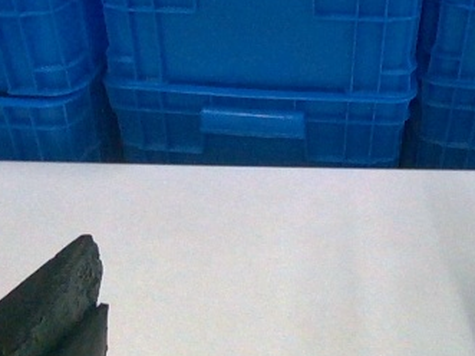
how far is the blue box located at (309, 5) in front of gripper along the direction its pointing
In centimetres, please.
43.2 centimetres

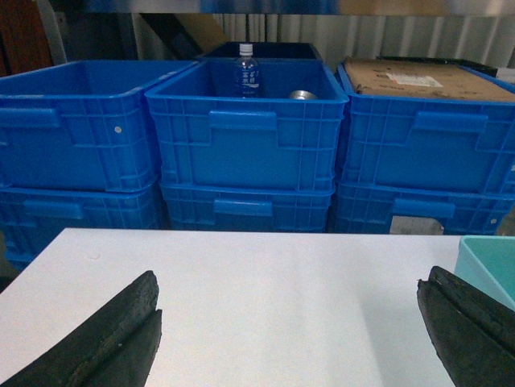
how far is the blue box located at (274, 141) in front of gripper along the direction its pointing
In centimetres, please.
43.2 centimetres

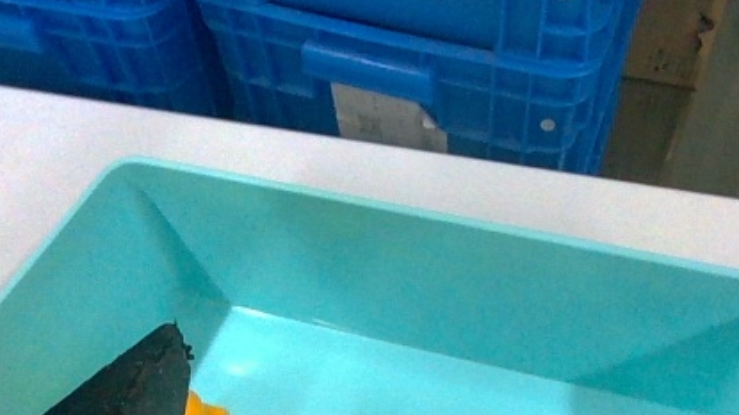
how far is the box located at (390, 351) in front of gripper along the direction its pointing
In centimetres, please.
21.3 centimetres

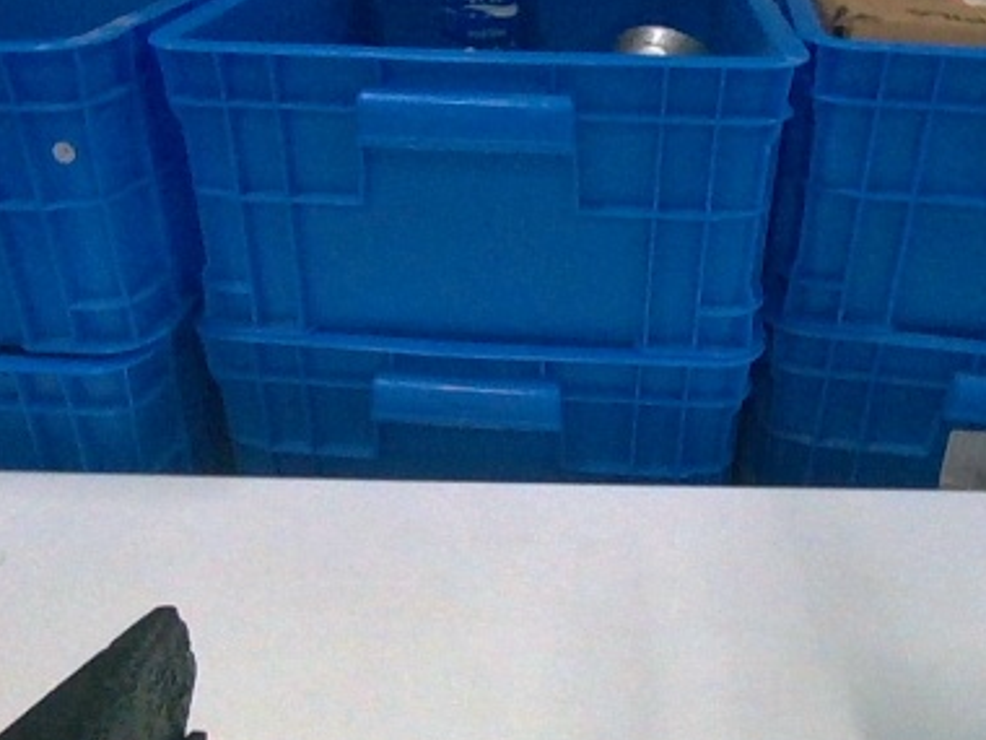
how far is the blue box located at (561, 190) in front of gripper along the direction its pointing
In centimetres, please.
43.2 centimetres

